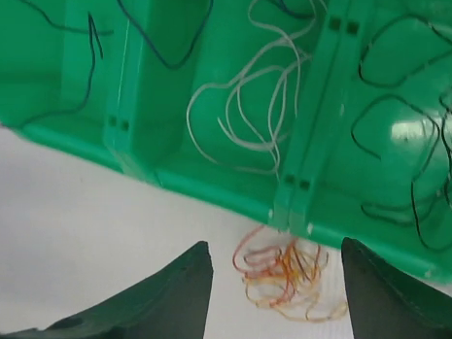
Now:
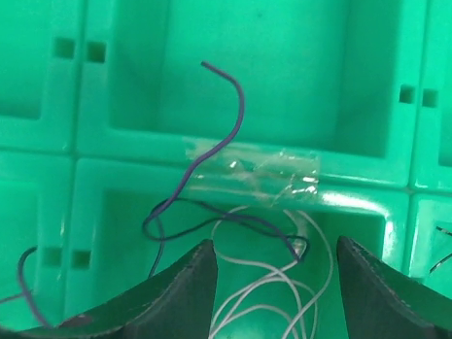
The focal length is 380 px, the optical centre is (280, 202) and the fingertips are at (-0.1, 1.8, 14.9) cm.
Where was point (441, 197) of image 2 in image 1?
out of view
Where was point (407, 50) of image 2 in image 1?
out of view
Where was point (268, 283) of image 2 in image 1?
[280, 47]
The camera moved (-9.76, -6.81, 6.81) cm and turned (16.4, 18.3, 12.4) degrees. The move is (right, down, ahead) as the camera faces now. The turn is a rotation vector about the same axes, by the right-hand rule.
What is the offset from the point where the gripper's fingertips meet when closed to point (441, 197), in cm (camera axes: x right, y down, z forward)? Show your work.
In image 1: out of view, so can't triangulate
Estimated depth ≈ 14.5 cm
Right of the camera = (x - centre x) · depth / focal length = (441 - 280) · 14.5 / 380 = 6.1 cm
Down from the camera = (y - centre y) · depth / focal length = (197 - 202) · 14.5 / 380 = -0.2 cm
From the fingertips = (right, down, depth) - fingertips = (6.1, -0.2, 14.5) - (-0.1, 1.8, 14.9) = (6.2, -2.0, -0.4) cm
Would closing now pinch that exact spot? no
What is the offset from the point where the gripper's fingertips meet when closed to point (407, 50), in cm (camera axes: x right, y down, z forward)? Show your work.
In image 1: out of view, so can't triangulate
Estimated depth ≈ 14.4 cm
Right of the camera = (x - centre x) · depth / focal length = (407 - 280) · 14.4 / 380 = 4.8 cm
Down from the camera = (y - centre y) · depth / focal length = (50 - 202) · 14.4 / 380 = -5.8 cm
From the fingertips = (right, down, depth) - fingertips = (4.8, -5.8, 14.4) - (-0.1, 1.8, 14.9) = (4.9, -7.6, -0.5) cm
Would closing now pinch that exact spot? no
